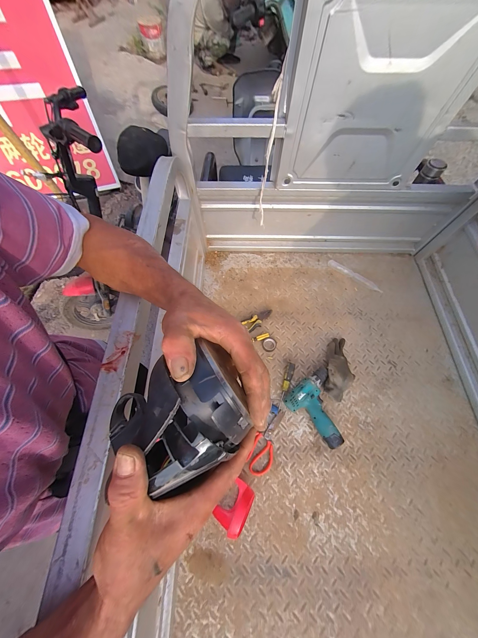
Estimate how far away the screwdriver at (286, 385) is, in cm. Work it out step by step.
Opposite edges: (290, 362), (279, 409)
Physical size across the line of sight ≈ 16.1 cm
Size in pixels = sqrt((290 - 279)^2 + (409 - 362)^2) = 48 px
Focal length ≈ 220 px
Depth = focal length * physical size / size in pixels = 220 * 16.1 / 48 = 73.8 cm
